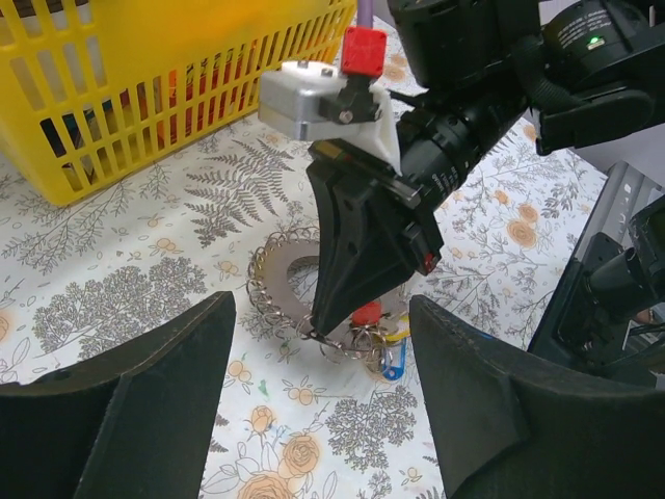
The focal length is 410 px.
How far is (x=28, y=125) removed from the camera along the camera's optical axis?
0.875ft

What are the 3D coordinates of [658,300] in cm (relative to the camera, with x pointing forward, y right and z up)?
(41.1, 34.1, -4.9)

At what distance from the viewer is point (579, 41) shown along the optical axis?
0.222 metres

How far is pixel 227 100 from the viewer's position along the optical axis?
416 mm

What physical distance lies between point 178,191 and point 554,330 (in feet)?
1.359

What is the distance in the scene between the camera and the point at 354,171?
0.224 metres

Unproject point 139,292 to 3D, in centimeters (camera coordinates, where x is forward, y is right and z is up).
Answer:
(33.8, -15.4, -3.3)

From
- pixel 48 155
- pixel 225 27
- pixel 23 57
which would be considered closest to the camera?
pixel 23 57

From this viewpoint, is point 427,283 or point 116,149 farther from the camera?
point 427,283

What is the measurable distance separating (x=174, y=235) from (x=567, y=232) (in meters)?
0.474

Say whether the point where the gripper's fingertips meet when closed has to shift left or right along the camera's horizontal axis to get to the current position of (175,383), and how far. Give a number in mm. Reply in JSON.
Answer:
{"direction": "left", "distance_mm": 33}

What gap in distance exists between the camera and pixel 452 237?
0.462 meters

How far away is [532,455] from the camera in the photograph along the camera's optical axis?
0.062m

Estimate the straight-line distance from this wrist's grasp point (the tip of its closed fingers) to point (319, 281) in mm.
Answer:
131

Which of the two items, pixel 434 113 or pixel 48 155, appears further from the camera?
pixel 48 155

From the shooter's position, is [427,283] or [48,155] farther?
[427,283]

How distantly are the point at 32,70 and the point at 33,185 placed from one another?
0.399ft

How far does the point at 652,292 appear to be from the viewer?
40.4 cm

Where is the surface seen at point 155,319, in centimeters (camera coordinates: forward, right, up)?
(33.0, -13.7, -5.4)

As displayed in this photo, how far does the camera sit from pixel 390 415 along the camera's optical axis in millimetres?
338

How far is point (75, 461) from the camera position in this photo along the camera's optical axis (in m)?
0.059

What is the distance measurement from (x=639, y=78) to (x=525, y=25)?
0.066m

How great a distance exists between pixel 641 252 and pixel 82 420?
1.557ft

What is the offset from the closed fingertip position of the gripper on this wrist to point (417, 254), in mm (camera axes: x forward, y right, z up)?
(109, 60, 17)

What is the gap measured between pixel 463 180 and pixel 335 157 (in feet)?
0.282

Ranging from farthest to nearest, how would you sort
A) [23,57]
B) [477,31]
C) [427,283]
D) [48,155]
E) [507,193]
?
1. [507,193]
2. [427,283]
3. [48,155]
4. [23,57]
5. [477,31]

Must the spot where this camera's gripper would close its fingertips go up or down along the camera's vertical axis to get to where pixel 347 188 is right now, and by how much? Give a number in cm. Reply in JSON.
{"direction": "up", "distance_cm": 5.3}
